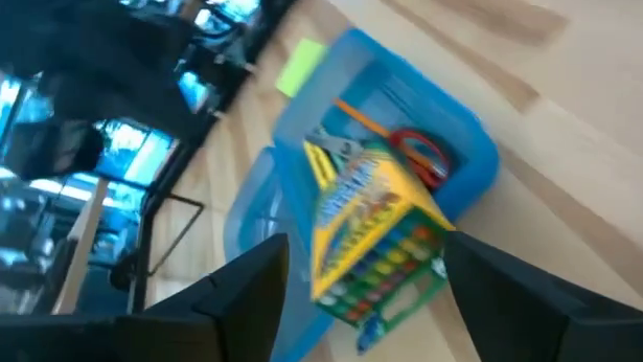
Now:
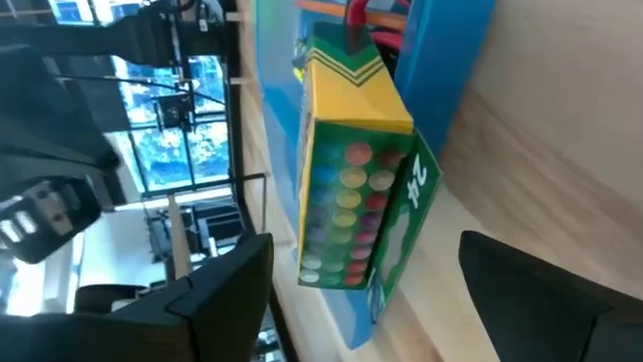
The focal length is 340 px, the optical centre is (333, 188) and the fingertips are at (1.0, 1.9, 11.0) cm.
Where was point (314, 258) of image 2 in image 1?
[342, 286]
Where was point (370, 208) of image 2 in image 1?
[404, 268]
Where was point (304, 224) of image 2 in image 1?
[355, 260]
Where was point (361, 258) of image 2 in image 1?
[371, 300]
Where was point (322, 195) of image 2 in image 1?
[382, 246]
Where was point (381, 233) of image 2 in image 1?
[396, 287]
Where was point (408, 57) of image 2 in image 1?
[441, 193]
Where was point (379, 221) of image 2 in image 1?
[401, 278]
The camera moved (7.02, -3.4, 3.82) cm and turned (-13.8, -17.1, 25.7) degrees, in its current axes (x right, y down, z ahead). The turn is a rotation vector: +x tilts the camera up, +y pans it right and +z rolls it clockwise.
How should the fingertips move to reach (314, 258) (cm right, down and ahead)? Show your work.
Match in image 1: (342, 286)
Lens distortion: small
With the camera's turn undone = (342, 286) rotated by (13.8, 17.1, -25.7) degrees = (468, 170)
Parallax in x = 468 - 314 = 154 px
Pixels from centre = 468 - 333 = 135 px
Depth = (focal length * move right - pixels from centre * move ahead) / parallax = (340 * 7.02 - 135 * 3.82) / 154 = (2386.8 - 515.7) / 154 = 1871.1 / 154 = 12.1 cm
Right of the camera = (x - centre x) * depth / focal length = (314 - 333) * 12.1 / 340 = -0.7 cm
Down from the camera = (y - centre y) * depth / focal length = (258 - 188) * 12.1 / 340 = 2.5 cm
Offset = (right, down, depth) - fingertips = (-0.7, 2.5, 12.1) - (1.0, 1.9, 11.0) = (-1.7, 0.6, 1.1) cm
Would closing now pinch that exact spot? maybe
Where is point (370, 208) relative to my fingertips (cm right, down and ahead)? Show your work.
Match in image 1: (404, 268)
Lens distortion: small
With the camera's turn undone = (404, 268) rotated by (13.8, 17.1, -25.7) degrees = (529, 125)
Parallax in x = 529 - 370 = 159 px
Pixels from centre = 529 - 333 = 196 px
Depth = (focal length * move right - pixels from centre * move ahead) / parallax = (340 * 7.02 - 196 * 3.82) / 159 = (2386.8 - 748.72) / 159 = 1638.08 / 159 = 10.3 cm
Right of the camera = (x - centre x) * depth / focal length = (370 - 333) * 10.3 / 340 = 1.1 cm
Down from the camera = (y - centre y) * depth / focal length = (208 - 188) * 10.3 / 340 = 0.6 cm
Offset = (right, down, depth) - fingertips = (1.1, 0.6, 10.3) - (1.0, 1.9, 11.0) = (0.1, -1.3, -0.7) cm
Would closing now pinch that exact spot? maybe
